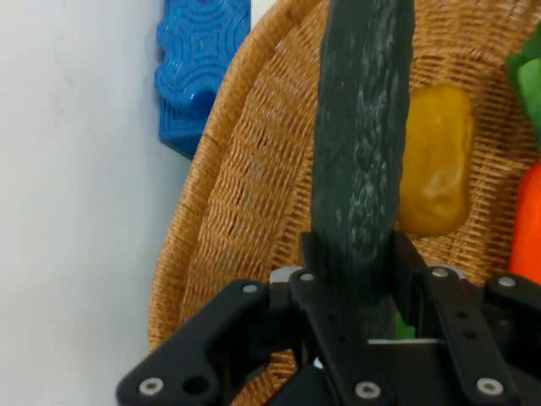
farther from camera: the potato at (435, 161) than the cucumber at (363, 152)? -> Yes.
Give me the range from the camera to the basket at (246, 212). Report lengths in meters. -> Approximately 0.37 m.
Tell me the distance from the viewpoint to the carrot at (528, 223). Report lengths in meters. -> Approximately 0.29 m.
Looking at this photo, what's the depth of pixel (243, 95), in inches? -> Approximately 13 in.
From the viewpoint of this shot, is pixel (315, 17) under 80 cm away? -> Yes.
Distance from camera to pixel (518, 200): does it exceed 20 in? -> No.
